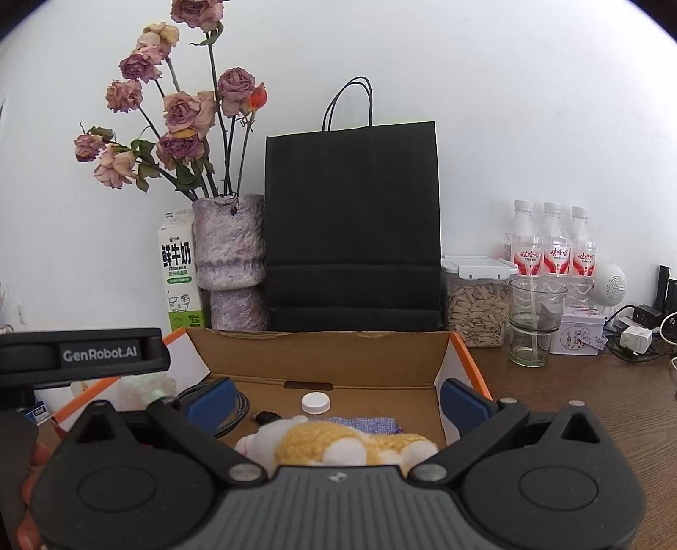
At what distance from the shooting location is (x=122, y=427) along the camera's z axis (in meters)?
0.063

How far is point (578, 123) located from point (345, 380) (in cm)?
60.6

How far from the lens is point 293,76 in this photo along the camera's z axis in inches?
18.00

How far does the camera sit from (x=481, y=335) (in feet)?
1.385

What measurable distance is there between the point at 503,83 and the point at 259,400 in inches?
24.63

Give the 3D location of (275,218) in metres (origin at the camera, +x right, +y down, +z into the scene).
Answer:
(-0.091, -0.125, 0.430)

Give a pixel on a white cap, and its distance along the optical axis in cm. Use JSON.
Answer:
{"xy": [315, 402], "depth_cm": 30.6}

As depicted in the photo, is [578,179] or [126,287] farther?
[126,287]

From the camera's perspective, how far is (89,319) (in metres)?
0.719

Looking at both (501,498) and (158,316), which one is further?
(158,316)

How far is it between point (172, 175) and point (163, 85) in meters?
0.304

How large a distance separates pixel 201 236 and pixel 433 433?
1.357ft

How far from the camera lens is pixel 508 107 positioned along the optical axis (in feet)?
1.335

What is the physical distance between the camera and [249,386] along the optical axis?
1.159ft

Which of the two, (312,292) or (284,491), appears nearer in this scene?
(284,491)

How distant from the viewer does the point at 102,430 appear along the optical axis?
0.065m

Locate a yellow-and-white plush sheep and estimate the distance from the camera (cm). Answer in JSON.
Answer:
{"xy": [339, 444], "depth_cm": 14.1}

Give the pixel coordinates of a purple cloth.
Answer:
(364, 424)

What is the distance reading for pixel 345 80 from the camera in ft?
1.466

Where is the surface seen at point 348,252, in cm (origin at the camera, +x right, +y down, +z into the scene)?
(1.2, -7.2, 42.6)
